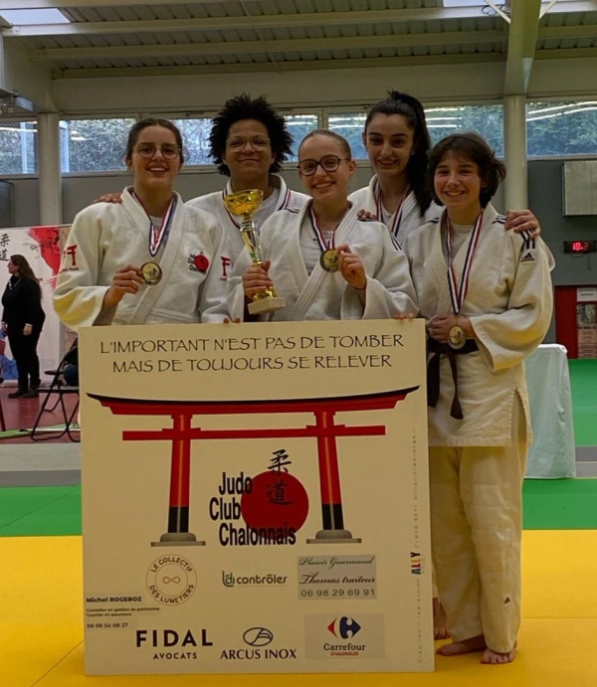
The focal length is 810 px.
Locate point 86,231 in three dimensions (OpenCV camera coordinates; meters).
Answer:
(-0.73, -0.39, 2.77)

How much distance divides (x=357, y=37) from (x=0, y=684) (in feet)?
45.3

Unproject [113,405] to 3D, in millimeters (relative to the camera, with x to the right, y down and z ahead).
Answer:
(-570, 191, 2490)

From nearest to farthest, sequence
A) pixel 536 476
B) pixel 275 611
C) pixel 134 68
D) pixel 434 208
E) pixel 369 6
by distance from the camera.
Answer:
pixel 275 611 < pixel 434 208 < pixel 536 476 < pixel 369 6 < pixel 134 68

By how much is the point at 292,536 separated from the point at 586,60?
15370 mm

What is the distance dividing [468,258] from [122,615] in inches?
61.6

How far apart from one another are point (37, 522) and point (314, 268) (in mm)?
3042

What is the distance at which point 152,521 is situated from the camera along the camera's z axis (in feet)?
8.10

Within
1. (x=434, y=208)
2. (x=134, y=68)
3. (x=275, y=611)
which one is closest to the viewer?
(x=275, y=611)

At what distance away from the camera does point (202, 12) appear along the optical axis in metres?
13.3

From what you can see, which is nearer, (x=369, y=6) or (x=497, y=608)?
(x=497, y=608)

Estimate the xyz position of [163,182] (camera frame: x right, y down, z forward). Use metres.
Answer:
(-0.47, -0.56, 2.81)

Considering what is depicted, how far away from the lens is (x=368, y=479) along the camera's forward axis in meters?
2.44

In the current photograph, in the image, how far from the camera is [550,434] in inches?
224

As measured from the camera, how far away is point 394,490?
7.97 feet

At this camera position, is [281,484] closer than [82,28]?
Yes

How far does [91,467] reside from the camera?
2477 millimetres

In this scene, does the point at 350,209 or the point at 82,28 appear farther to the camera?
the point at 82,28

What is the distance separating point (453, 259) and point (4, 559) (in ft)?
9.07

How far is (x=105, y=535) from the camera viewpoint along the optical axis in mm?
2475

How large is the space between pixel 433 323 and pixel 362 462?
1.75 ft

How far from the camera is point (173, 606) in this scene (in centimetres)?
246

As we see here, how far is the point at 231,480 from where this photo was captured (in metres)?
2.46
